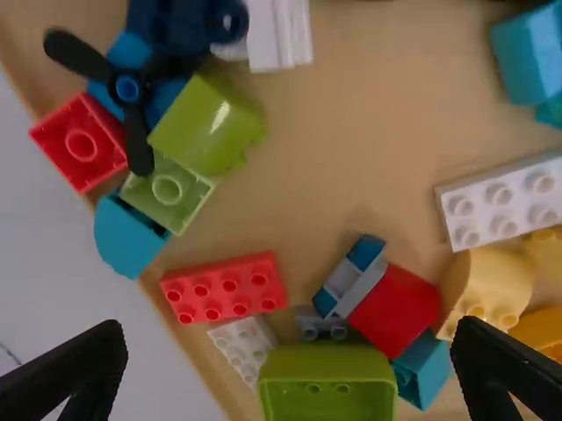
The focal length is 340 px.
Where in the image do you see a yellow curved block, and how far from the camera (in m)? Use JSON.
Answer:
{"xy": [485, 292], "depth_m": 0.163}

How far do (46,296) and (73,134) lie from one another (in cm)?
13.2

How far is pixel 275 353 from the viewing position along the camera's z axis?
179 mm

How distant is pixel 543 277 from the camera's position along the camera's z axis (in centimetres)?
17.5

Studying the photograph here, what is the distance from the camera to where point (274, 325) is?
0.21 metres

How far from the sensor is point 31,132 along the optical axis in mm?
150

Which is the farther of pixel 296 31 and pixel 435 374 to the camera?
pixel 435 374

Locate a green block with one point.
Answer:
[329, 386]

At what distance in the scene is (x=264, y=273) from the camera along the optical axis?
0.18 m

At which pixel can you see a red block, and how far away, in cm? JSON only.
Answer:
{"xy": [394, 309], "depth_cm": 16.4}

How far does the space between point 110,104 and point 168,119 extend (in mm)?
30

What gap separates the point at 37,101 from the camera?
6.41 inches

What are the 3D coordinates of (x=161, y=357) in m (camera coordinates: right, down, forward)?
(-0.088, 0.099, 0.234)

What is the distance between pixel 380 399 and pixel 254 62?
169 mm

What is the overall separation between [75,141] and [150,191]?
0.125 feet

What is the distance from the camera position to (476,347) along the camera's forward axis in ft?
0.27

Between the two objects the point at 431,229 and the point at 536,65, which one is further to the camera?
the point at 431,229

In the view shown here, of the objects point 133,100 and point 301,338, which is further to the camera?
point 301,338

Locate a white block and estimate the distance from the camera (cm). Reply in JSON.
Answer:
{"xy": [505, 200], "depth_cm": 15.4}

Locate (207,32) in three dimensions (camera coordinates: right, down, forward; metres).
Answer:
(-0.027, -0.060, 0.113)

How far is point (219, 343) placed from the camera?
20.8 cm
